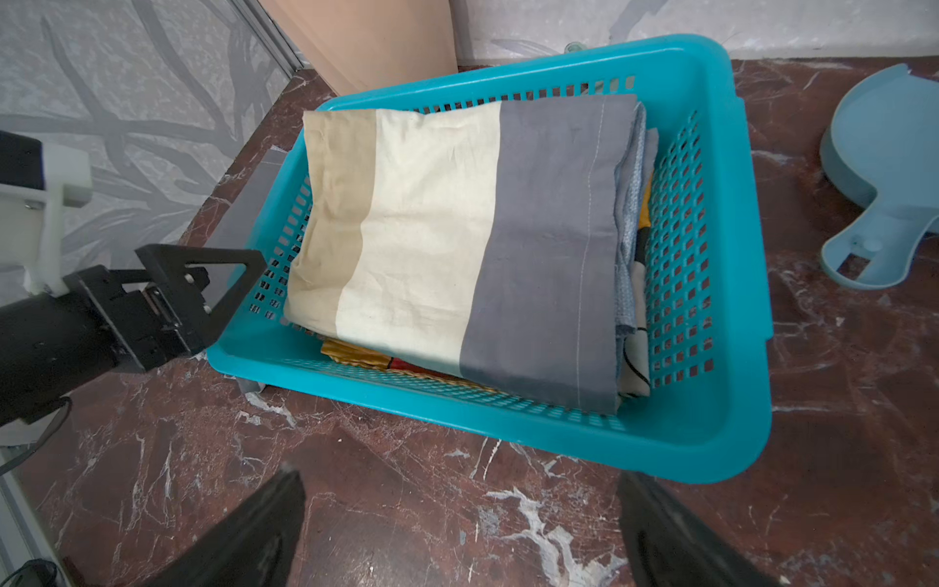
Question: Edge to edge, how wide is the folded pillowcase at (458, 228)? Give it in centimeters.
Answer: 28.0

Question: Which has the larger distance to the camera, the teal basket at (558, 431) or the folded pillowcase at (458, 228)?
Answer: folded pillowcase

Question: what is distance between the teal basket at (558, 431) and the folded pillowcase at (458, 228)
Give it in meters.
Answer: 0.174

